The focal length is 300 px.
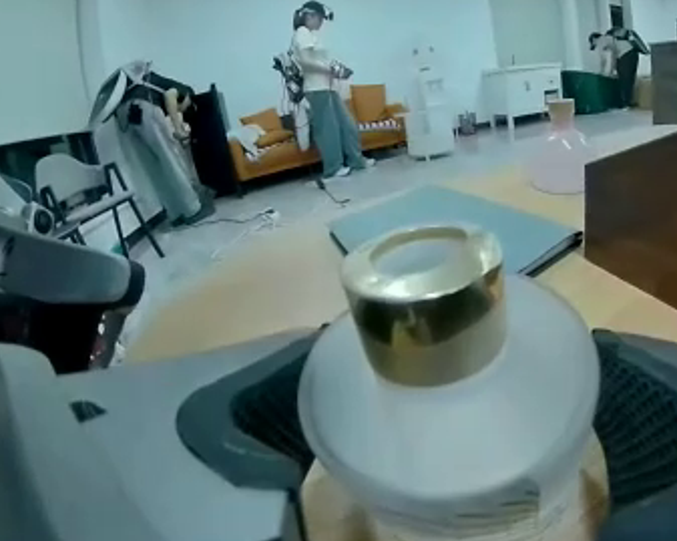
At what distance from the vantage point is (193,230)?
2.411 m

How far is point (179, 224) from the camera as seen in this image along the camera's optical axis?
268.2cm

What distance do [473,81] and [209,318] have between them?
4204 mm

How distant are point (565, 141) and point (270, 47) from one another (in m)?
3.690

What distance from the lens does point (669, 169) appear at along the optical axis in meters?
0.077

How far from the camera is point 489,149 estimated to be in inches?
93.51

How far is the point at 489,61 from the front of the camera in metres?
3.042

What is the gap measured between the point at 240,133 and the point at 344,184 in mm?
1289

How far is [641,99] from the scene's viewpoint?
7.892 ft

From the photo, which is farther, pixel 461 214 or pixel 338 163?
pixel 338 163

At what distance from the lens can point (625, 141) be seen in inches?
13.12

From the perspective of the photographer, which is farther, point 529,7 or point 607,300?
point 529,7

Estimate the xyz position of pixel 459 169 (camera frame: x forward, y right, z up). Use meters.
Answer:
(2.040, 0.869, 0.730)

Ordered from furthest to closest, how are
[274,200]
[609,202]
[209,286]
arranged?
[274,200] → [209,286] → [609,202]

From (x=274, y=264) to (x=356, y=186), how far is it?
6.866 ft

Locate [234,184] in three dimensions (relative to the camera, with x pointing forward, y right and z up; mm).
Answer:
(2987, -1036, 777)

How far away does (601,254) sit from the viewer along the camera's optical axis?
14.5cm

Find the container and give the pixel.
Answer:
(446, 411)
